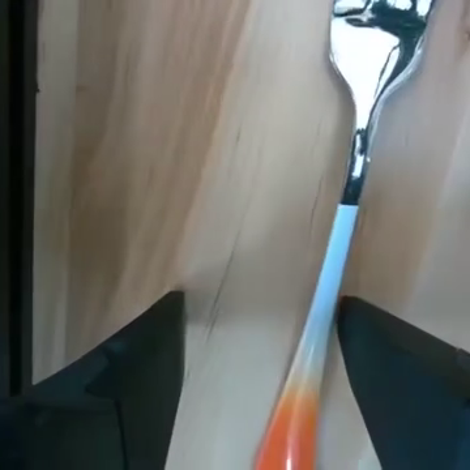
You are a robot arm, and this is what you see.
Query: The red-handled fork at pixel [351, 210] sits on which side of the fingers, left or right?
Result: right
